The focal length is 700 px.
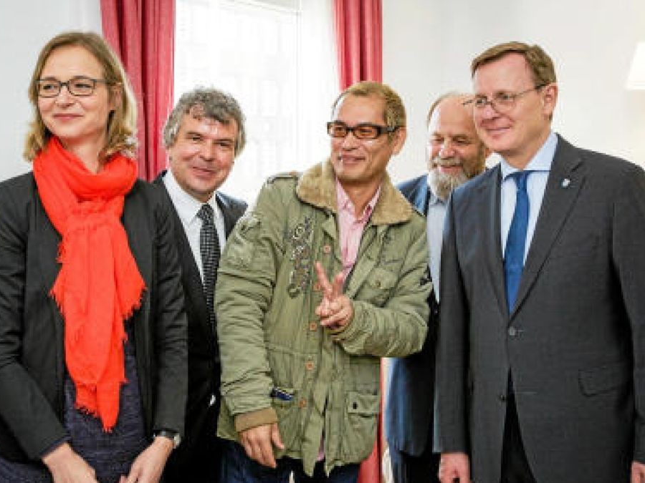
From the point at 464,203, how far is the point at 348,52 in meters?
2.26

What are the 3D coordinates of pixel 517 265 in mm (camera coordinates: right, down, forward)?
(453, 57, 1639)

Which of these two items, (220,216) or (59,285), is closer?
(59,285)

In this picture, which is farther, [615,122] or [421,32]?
[421,32]

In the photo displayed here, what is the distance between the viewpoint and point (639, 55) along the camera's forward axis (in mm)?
3198

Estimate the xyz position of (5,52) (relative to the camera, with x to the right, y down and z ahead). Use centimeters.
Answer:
(-104, -62, 231)

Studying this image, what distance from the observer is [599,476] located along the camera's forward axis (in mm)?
1569

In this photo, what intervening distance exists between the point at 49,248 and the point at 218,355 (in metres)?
0.63

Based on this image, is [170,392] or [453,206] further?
[453,206]

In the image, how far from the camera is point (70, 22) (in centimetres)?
257

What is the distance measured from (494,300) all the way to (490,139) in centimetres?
40

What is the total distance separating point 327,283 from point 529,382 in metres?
0.51

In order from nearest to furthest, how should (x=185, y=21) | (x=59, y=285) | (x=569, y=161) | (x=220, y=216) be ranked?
1. (x=59, y=285)
2. (x=569, y=161)
3. (x=220, y=216)
4. (x=185, y=21)

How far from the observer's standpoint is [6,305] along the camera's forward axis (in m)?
1.35

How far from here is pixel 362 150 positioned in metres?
1.73

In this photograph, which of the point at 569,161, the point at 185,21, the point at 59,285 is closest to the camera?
the point at 59,285

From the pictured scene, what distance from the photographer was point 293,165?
12.3 feet

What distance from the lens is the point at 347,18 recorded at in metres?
3.84

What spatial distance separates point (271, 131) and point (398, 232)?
2057 mm

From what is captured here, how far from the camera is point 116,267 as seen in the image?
4.74 ft

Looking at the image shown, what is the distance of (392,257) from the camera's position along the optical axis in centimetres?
171

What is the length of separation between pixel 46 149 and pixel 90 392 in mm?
527

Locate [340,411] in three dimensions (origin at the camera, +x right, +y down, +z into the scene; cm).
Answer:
(4, 39, 163)
